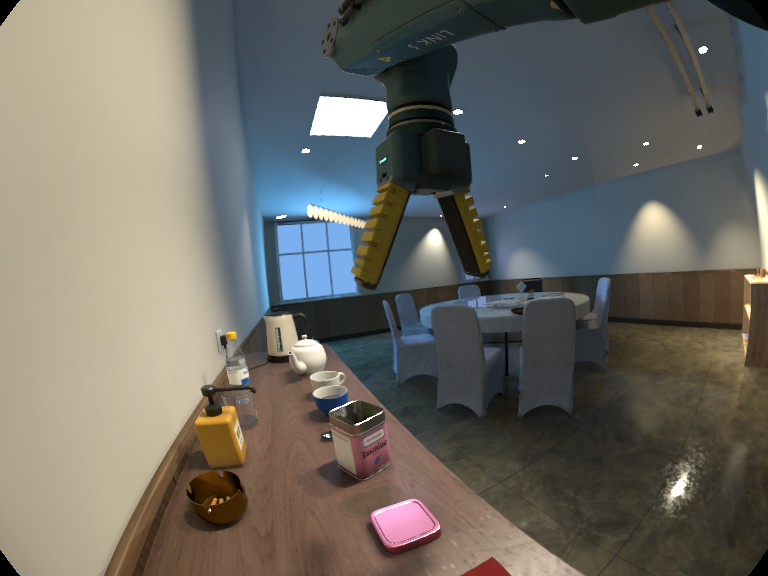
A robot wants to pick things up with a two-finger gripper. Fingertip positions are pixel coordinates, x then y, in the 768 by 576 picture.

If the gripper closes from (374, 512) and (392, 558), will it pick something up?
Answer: Yes

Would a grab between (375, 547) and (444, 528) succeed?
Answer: Yes

